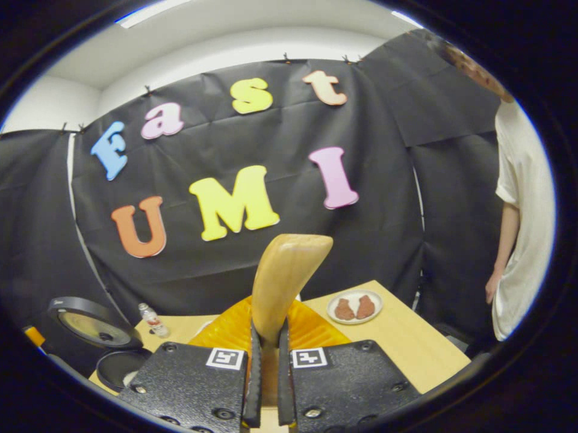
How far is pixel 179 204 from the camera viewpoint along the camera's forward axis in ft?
2.478

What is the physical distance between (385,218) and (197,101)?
3.738ft

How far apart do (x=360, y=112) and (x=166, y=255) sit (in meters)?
1.268

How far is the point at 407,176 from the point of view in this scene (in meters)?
0.865

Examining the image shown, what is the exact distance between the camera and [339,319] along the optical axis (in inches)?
21.26

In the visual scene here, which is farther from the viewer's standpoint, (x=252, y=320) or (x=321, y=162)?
(x=321, y=162)

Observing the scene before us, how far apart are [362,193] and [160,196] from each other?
93.0cm

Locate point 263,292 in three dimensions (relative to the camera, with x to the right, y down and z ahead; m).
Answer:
(-0.011, 0.041, 0.085)

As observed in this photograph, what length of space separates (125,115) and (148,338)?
1.278 metres

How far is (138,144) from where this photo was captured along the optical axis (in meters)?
0.669

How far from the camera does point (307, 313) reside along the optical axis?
4.25 inches

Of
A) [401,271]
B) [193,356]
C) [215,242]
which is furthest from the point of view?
[401,271]

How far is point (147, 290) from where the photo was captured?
2.263 ft

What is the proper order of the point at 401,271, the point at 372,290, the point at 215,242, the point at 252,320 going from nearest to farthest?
1. the point at 252,320
2. the point at 372,290
3. the point at 215,242
4. the point at 401,271

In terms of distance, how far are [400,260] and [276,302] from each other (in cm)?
102.3

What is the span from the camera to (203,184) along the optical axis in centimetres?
77.9

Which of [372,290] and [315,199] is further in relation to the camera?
[315,199]

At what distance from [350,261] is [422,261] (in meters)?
0.505

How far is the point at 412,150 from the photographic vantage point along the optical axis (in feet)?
2.671

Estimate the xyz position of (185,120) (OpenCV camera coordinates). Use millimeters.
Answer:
(-479, -536, 722)

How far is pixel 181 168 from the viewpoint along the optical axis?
2.452ft

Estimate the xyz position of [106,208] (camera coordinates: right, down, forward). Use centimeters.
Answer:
(-86.8, -5.4, 61.2)

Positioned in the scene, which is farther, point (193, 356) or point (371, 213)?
point (371, 213)
